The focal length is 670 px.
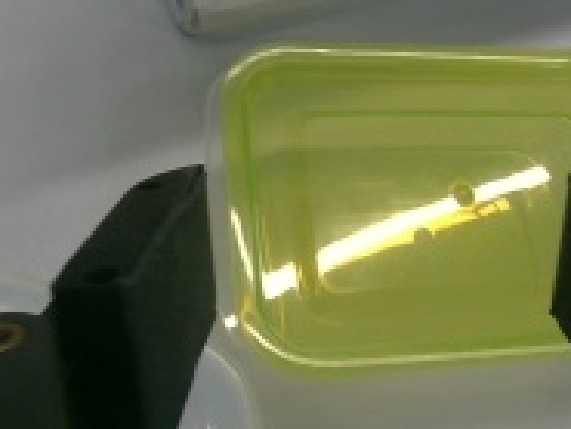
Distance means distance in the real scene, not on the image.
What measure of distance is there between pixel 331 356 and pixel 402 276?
43mm

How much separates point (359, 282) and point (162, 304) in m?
0.165

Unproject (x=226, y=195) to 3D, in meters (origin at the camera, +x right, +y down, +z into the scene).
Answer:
(-0.020, -0.006, 0.242)

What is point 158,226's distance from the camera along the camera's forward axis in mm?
89

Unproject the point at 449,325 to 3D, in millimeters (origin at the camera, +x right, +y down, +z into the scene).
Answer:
(60, 41, 242)

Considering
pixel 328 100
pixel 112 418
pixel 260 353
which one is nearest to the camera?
pixel 112 418

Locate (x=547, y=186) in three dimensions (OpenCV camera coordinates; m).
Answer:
(0.107, -0.011, 0.266)

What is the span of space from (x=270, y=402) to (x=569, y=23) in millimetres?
228

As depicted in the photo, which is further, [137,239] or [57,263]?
[57,263]

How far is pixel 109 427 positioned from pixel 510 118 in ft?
0.765

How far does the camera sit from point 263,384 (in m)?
0.225

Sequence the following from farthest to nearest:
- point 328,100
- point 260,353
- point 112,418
point 328,100
point 260,353
point 112,418

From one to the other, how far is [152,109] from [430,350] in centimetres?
13.9

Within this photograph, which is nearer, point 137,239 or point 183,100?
point 137,239

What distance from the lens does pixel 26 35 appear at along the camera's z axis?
273 mm

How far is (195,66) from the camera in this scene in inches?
10.89

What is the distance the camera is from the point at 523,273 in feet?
0.831

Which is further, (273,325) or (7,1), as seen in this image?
(7,1)

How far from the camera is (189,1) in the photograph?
0.268 meters

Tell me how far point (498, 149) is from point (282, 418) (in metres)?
0.137

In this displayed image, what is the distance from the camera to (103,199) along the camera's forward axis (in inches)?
9.73

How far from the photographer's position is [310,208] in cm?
25.0

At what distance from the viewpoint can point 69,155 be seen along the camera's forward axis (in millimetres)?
253
